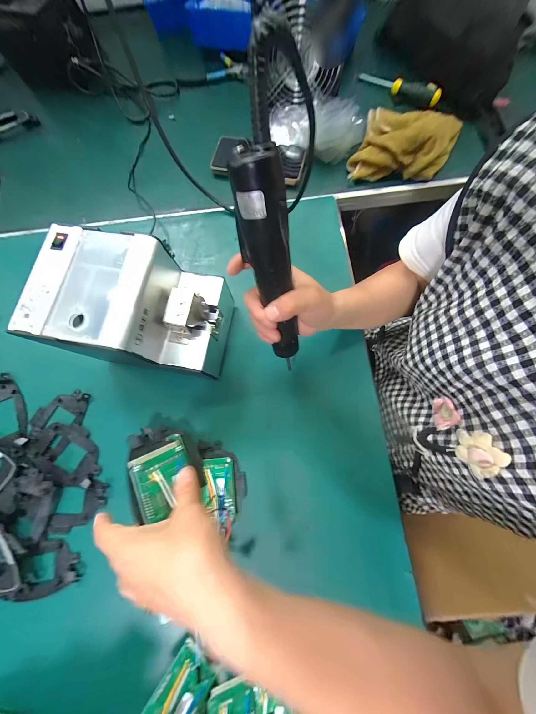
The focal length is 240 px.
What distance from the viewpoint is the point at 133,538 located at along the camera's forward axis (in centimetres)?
17.4

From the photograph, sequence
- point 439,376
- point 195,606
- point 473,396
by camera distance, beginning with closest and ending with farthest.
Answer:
1. point 195,606
2. point 473,396
3. point 439,376

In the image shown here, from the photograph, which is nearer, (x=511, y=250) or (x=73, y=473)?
(x=511, y=250)

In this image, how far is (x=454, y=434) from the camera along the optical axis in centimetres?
24.0

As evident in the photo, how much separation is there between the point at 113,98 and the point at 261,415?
68.4 centimetres

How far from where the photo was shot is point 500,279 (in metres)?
0.193

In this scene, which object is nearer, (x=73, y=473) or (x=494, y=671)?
(x=494, y=671)

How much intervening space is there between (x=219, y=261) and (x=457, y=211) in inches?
12.25

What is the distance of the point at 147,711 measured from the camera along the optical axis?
0.811 ft

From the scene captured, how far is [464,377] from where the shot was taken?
211mm

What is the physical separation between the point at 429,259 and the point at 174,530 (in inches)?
14.40

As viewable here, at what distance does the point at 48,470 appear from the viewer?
0.335m

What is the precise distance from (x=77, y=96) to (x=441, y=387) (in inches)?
34.19

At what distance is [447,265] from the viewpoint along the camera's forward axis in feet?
0.799

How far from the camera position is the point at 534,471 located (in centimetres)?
16.8

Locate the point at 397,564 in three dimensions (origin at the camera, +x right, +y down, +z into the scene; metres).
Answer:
(0.157, 0.252, 0.291)

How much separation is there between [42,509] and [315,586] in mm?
361

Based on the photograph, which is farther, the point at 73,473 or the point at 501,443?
the point at 73,473

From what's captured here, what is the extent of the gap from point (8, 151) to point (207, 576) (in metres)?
0.786

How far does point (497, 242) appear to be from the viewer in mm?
192

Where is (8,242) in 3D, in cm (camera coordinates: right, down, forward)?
(-47.8, -21.1, 44.2)

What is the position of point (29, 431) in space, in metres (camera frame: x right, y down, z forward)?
(-0.349, 0.109, 0.352)

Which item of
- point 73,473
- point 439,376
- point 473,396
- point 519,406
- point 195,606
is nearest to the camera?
point 195,606
